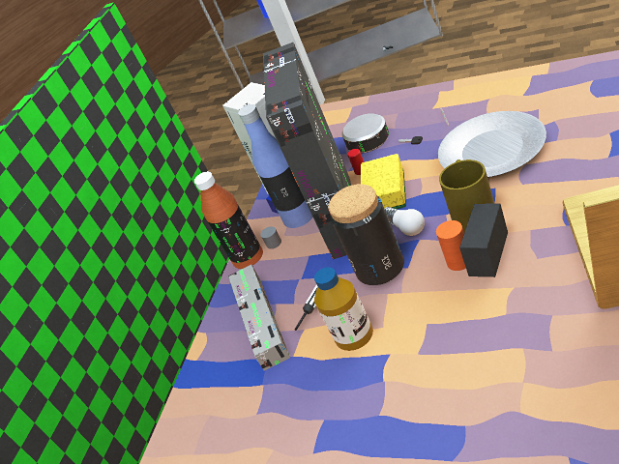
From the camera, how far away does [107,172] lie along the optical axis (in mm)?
1486

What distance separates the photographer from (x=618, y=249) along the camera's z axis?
85.7cm

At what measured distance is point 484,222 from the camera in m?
1.055

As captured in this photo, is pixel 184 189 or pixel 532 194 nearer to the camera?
pixel 532 194

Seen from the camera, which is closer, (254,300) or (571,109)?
(254,300)

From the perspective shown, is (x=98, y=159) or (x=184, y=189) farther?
(x=184, y=189)

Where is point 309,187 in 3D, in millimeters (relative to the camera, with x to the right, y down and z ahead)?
(-1, -67, 1113)

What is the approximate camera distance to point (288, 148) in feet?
3.507

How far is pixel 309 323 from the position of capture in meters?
1.117

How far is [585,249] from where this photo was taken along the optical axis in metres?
1.015

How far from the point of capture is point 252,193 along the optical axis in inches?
106.54

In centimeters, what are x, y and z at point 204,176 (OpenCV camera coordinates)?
(-16.6, -8.8, 118.6)

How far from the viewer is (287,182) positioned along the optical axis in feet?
4.089

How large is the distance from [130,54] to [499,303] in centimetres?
98.1

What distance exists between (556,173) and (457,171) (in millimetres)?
162

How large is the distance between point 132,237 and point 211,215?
0.399 meters

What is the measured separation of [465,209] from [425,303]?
0.156m
